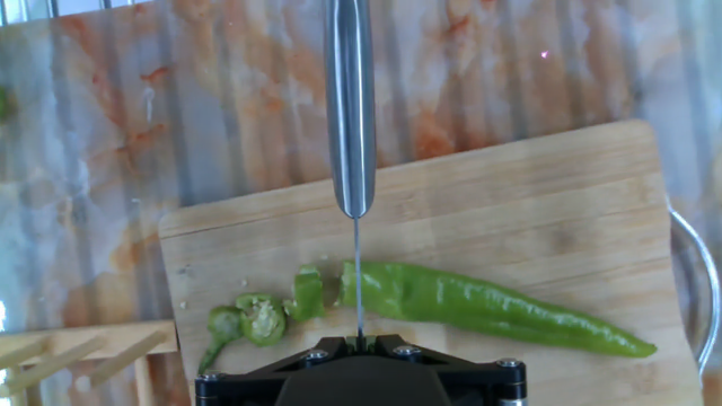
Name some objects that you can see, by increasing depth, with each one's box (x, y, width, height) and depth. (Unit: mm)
- green chili pepper: [340, 262, 317, 96], 322 mm
- green chili pepper: [283, 265, 42, 56], 325 mm
- green chili pepper: [236, 293, 51, 53], 337 mm
- wooden cutting board: [160, 121, 542, 285], 338 mm
- green chili pepper: [199, 306, 44, 68], 340 mm
- wooden dish rack: [0, 320, 178, 86], 351 mm

